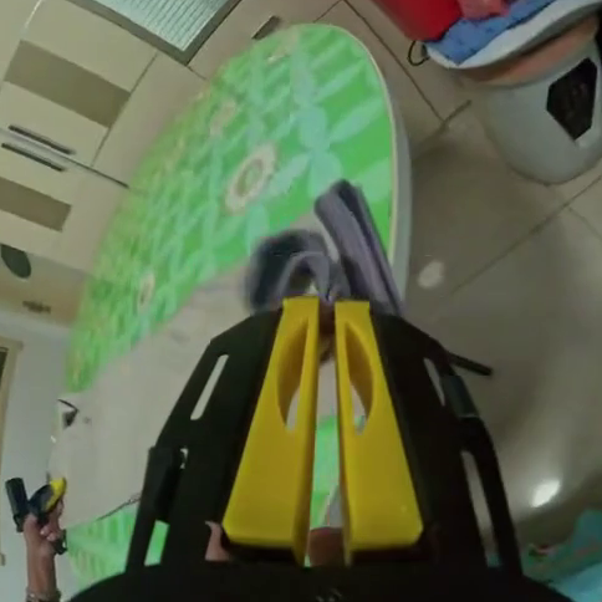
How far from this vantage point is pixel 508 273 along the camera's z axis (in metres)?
0.819

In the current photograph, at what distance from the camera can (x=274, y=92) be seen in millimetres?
341

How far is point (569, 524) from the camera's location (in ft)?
1.643

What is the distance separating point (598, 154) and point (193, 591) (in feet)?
3.589

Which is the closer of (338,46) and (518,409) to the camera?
(338,46)

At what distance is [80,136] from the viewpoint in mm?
899

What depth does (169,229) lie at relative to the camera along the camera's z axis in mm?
426

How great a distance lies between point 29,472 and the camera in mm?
1606

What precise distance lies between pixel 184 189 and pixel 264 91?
0.160 m

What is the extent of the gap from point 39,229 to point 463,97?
1.543 m

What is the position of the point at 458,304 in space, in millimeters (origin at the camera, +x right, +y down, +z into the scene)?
(437, 1, 909)

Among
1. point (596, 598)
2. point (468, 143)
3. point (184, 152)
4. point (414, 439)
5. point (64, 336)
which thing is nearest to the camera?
point (414, 439)

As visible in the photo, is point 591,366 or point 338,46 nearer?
point 338,46

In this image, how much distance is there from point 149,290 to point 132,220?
1.063 ft

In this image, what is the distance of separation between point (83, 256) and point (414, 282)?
1.233 meters

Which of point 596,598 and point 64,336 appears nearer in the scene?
point 596,598

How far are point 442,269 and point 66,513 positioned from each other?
1.115 meters

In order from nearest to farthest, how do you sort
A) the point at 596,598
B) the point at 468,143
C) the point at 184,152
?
the point at 596,598 → the point at 184,152 → the point at 468,143

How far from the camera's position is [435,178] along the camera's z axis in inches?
43.30

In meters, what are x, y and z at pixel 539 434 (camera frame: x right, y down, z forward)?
(0.542, 0.292, 0.633)

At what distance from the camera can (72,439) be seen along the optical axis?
21.30 inches

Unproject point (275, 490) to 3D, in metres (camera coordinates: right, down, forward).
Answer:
(-0.006, 0.037, 0.062)

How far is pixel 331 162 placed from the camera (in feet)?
0.715
